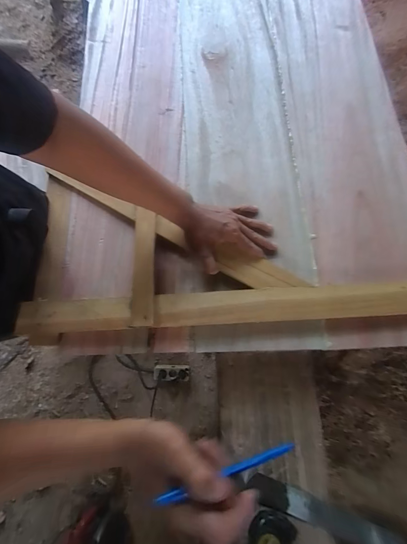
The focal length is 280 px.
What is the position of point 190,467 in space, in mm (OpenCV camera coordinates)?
(-13, 180, 284)

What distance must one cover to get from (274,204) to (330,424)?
499mm

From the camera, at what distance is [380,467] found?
2.146 feet

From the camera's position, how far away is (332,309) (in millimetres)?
502

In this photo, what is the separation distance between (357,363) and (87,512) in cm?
116.6

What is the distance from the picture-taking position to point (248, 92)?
0.608 metres

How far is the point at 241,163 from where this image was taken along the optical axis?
1.871 ft

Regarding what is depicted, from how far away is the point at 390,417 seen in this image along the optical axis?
0.642 meters

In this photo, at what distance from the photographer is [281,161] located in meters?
0.574

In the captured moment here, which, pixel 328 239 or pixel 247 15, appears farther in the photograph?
pixel 247 15

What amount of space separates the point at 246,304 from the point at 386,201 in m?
0.348

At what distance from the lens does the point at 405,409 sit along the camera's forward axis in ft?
2.090

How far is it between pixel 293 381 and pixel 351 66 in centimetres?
71.2

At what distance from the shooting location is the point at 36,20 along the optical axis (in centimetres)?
160.3

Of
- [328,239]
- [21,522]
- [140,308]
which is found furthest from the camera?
[21,522]

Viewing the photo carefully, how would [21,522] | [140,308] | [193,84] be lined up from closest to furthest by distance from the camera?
[140,308] < [193,84] < [21,522]

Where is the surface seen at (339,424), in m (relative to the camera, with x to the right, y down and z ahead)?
(0.296, 0.326, 0.663)

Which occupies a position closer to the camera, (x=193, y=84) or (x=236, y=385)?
(x=236, y=385)

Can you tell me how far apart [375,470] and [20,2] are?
2833mm

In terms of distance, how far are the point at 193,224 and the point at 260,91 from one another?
384 millimetres

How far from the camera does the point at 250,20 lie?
64.5cm

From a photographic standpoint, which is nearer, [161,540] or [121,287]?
[121,287]

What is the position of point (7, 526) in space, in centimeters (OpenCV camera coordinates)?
(-78.0, 99.3, 120.0)
